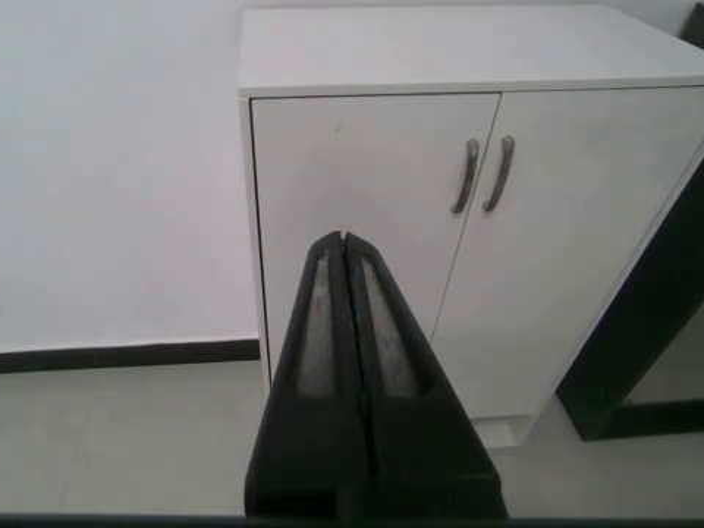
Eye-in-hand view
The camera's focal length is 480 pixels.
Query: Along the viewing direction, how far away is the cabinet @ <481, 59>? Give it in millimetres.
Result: That's 535mm.
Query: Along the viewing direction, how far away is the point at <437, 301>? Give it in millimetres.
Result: That's 704mm.
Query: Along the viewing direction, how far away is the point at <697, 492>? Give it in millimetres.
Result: That's 1088mm.
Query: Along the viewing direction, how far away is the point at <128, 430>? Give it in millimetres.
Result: That's 1009mm.
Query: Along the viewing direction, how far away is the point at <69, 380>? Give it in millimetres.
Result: That's 1069mm.
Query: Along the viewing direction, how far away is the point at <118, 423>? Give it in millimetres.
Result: That's 1017mm.
